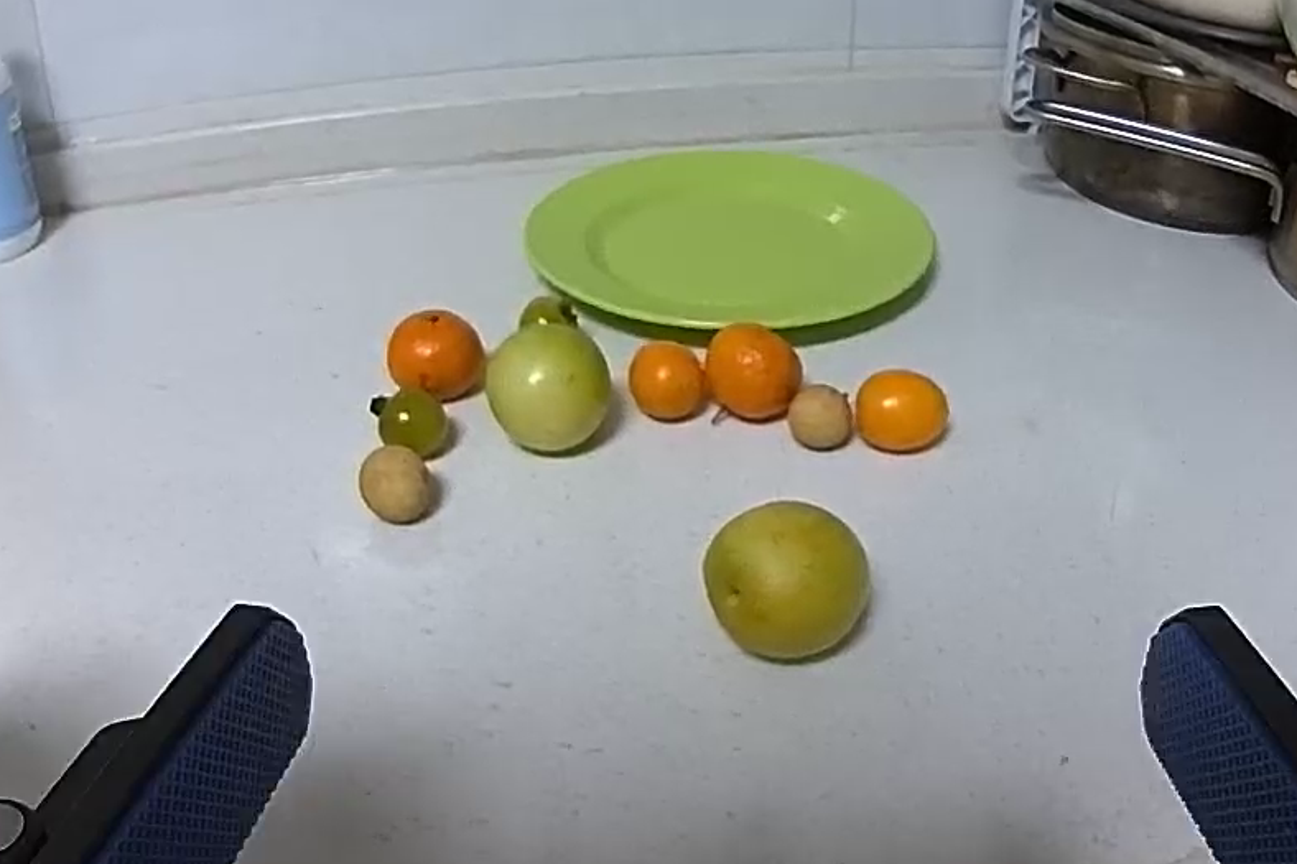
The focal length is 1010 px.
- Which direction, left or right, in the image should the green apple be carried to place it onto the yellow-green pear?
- right
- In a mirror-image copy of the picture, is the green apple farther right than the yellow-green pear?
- yes
